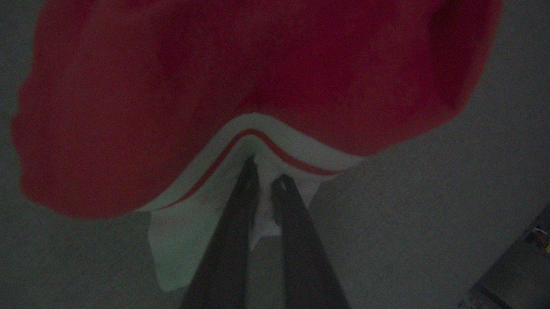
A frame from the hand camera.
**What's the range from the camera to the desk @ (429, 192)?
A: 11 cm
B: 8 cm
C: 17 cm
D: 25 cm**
A

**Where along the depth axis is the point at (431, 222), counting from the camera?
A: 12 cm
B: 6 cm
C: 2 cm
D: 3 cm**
A

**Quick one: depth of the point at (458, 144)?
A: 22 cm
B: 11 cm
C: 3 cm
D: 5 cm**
B

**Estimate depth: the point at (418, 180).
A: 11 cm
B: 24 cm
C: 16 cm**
A

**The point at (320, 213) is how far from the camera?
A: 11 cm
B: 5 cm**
A

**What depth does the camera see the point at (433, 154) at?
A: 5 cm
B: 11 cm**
B

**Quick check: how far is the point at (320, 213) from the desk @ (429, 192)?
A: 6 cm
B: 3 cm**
A

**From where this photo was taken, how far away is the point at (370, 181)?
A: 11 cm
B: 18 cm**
A

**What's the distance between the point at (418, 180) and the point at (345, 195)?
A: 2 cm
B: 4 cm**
B

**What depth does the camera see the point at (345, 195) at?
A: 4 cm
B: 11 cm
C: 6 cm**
B

